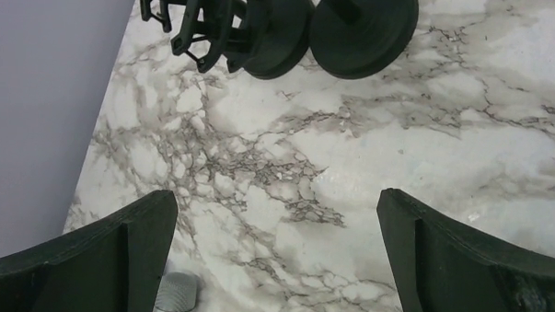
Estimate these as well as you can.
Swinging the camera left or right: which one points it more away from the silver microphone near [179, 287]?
right

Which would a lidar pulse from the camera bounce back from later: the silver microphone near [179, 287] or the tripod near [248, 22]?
the silver microphone

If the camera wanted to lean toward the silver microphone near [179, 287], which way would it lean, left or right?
left

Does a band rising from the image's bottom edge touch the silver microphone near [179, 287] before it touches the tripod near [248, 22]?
yes

